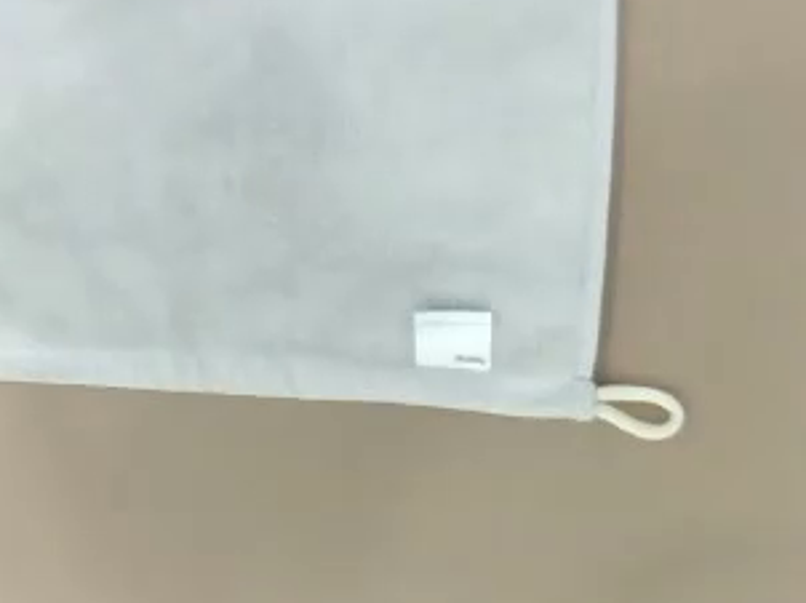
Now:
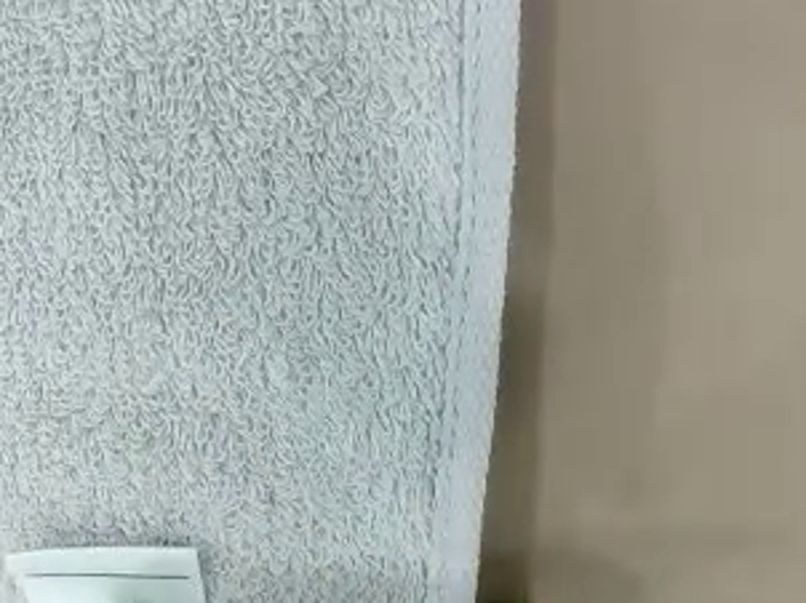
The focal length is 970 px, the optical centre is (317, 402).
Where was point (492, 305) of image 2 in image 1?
[603, 217]
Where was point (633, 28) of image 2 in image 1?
[651, 121]
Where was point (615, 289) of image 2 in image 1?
[646, 212]
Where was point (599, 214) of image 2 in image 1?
[640, 185]
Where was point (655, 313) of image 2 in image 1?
[661, 221]
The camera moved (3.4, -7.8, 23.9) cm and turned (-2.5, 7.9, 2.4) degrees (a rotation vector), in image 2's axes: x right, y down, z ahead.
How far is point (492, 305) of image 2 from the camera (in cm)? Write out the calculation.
Match in image 1: (603, 217)
Lens distortion: too large to triangulate
Depth ~ 13.1 cm
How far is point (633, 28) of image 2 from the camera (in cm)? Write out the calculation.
Match in image 1: (651, 121)
Lens distortion: too large to triangulate
Depth ~ 11.5 cm
